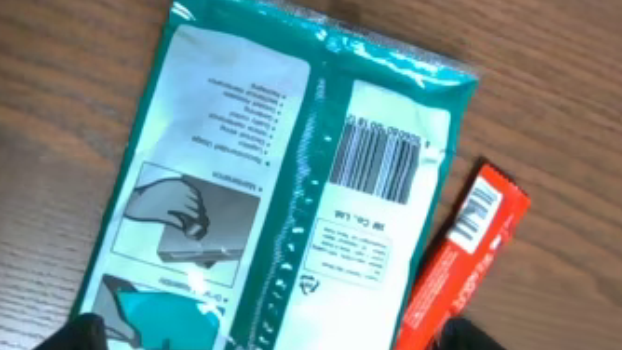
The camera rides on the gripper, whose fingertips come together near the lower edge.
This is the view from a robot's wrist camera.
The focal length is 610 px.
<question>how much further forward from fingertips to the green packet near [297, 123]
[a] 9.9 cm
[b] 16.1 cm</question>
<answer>[b] 16.1 cm</answer>
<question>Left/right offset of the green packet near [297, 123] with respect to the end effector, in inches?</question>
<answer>0.5 in to the right</answer>
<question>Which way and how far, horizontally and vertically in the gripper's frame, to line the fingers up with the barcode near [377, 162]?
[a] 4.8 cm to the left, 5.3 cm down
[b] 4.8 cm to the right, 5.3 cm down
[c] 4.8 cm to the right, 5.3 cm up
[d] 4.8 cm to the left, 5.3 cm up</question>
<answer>[b] 4.8 cm to the right, 5.3 cm down</answer>
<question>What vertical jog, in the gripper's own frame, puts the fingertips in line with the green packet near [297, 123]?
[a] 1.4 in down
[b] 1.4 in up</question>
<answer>[a] 1.4 in down</answer>
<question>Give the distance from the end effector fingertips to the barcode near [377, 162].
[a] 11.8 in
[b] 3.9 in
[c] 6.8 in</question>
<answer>[c] 6.8 in</answer>
